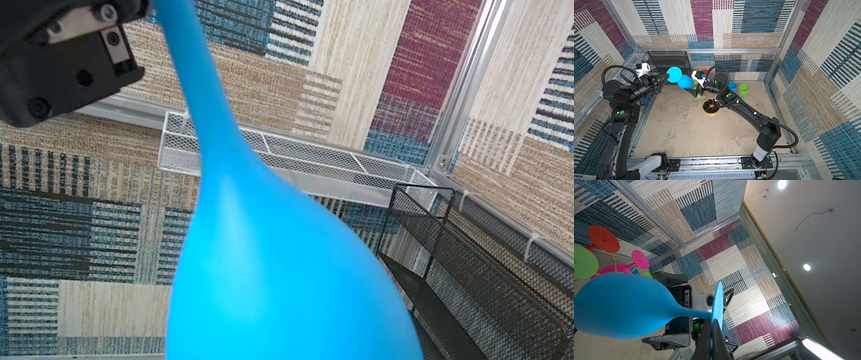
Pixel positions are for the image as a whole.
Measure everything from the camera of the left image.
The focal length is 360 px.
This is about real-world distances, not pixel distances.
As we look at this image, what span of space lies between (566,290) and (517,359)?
0.153m

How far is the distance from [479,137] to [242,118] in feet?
1.344

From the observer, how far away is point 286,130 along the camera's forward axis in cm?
61.3

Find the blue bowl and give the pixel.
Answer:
(296, 333)

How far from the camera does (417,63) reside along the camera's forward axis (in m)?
0.626

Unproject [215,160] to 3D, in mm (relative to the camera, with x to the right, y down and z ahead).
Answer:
(-17, -4, 90)

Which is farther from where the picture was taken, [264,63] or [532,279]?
[264,63]

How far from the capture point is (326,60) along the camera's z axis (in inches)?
23.14

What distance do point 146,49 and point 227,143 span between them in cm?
49.4

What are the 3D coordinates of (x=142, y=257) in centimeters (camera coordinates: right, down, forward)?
(-24.4, 12.5, 62.9)

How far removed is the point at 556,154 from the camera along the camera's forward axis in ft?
1.567

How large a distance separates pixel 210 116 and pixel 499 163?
23.77 inches

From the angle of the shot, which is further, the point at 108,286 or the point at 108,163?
the point at 108,286

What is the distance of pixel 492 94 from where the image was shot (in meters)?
0.602

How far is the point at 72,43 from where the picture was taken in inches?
6.51

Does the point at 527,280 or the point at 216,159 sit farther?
the point at 527,280

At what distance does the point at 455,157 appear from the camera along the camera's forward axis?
666 millimetres

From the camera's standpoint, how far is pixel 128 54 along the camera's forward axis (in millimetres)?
195
